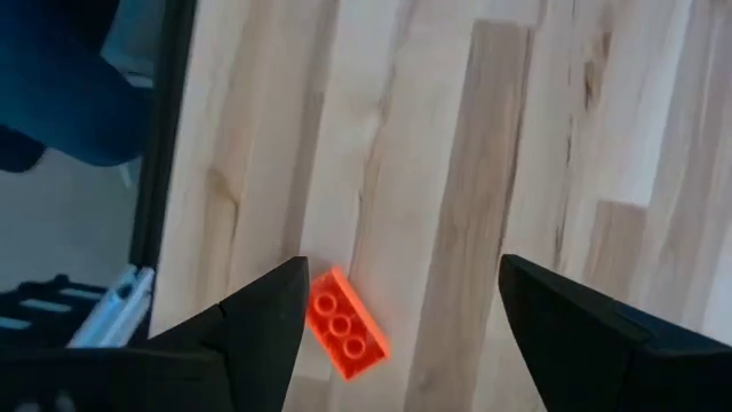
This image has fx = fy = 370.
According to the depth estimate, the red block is 9 in from the camera.
